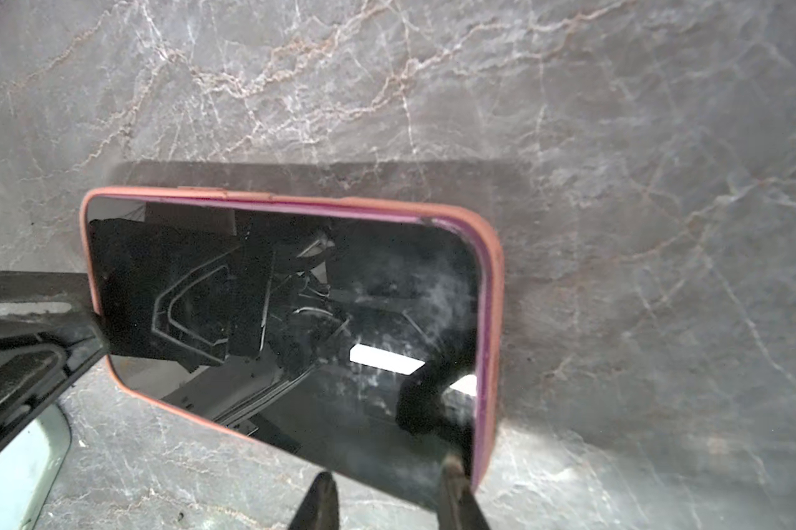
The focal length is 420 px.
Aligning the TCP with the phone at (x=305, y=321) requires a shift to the left.
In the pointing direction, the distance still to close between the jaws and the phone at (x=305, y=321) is 3 centimetres.
